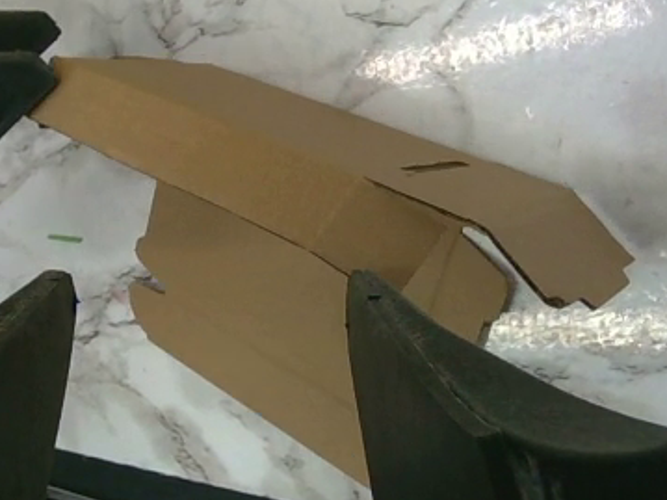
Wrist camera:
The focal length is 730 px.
sensor-to-point at (186, 77) distance = 25.3 centimeters.
the point at (218, 303) distance to camera = 32.2 centimeters.
3D dist the point at (513, 238) to the point at (218, 303) = 17.2 centimeters.
est. distance the point at (433, 487) to the point at (418, 80) = 19.0 centimeters.
